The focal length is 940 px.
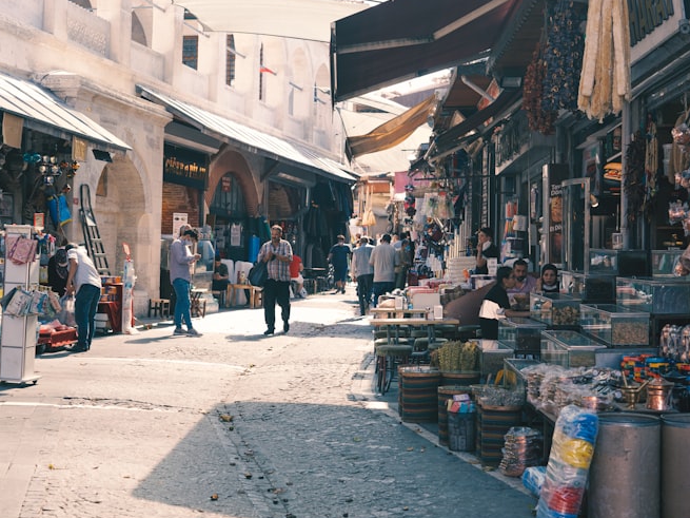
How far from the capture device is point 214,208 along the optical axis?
2584 cm

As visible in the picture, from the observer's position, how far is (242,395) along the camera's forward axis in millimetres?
10180

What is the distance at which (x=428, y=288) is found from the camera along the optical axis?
13.5 m

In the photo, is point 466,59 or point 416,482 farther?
point 466,59

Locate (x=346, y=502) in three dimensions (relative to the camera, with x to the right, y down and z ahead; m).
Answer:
(0.01, 1.54, 5.97)

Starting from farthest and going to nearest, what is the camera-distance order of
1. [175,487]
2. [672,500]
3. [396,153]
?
1. [396,153]
2. [175,487]
3. [672,500]

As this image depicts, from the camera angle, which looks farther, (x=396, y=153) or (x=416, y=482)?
(x=396, y=153)

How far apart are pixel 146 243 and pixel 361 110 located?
28965 mm

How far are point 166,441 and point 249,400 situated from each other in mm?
2257

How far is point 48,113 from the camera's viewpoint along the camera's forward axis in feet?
46.8

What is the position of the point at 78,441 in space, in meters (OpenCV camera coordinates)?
(-2.08, 1.42, 7.37)

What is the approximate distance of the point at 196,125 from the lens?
67.7 feet

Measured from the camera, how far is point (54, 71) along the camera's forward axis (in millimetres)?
17038

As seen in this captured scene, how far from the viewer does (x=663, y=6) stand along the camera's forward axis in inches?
278

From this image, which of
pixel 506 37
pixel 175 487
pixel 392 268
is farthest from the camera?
pixel 392 268

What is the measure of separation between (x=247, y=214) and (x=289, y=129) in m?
5.61

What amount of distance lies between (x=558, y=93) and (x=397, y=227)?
37.9m

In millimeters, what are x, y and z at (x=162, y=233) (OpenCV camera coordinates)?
(-4494, -626, 23053)

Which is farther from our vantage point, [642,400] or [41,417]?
[41,417]

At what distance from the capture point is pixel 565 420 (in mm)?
5240

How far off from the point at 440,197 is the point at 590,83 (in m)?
15.9

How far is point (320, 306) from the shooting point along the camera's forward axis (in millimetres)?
24527

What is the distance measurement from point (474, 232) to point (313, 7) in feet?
28.7
